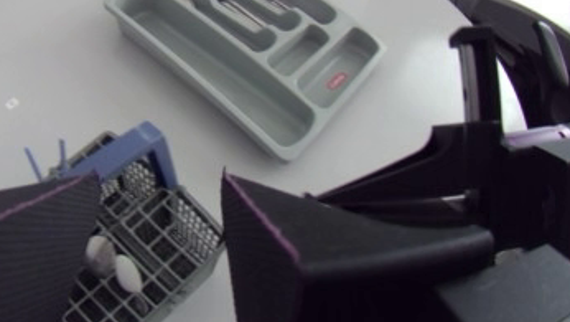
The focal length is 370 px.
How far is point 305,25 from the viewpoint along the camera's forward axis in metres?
0.54

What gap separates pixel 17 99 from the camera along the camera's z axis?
0.41 meters

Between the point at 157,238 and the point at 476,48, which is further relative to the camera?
the point at 157,238

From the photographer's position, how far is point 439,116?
569mm

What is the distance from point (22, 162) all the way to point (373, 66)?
506 mm

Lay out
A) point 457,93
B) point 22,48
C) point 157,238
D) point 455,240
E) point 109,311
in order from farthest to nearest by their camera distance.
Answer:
point 457,93
point 22,48
point 157,238
point 109,311
point 455,240

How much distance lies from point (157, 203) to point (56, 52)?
1.172ft

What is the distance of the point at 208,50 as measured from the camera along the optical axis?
518 millimetres

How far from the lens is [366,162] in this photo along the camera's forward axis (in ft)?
1.63

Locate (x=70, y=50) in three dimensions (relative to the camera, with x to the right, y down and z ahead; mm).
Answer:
(-320, -161, 475)

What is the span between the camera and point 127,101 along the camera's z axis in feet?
1.50

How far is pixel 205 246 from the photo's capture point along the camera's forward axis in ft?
0.95

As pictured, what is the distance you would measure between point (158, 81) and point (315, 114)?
0.22 meters

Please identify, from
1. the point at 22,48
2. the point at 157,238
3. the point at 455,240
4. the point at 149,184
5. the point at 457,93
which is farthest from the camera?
the point at 457,93

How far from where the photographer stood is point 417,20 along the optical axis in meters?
0.69

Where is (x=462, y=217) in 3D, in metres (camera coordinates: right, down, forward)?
(0.088, 0.031, 0.169)

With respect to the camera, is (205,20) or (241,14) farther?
(241,14)

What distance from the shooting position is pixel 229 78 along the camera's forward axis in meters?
0.51

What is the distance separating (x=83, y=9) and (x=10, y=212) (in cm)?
60.5

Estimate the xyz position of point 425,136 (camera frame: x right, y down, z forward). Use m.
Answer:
(0.216, -0.028, 0.543)

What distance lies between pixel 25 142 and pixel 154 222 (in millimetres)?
258

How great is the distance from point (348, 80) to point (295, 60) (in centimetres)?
8.7
